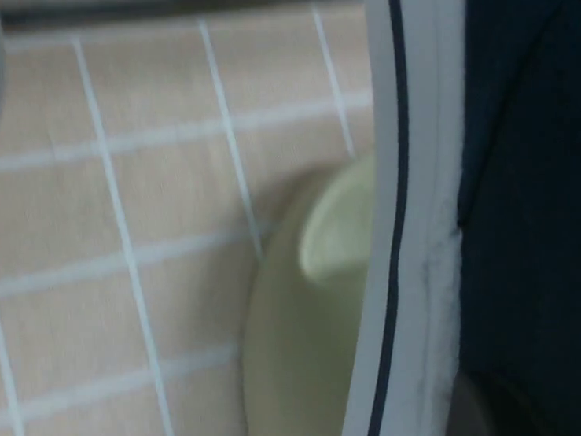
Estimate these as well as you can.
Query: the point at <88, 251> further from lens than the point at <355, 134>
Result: No.
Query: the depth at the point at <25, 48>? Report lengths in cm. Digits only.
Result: 25.2
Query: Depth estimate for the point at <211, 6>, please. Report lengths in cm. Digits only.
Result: 27.9
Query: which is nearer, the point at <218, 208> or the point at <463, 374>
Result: point at <463, 374>
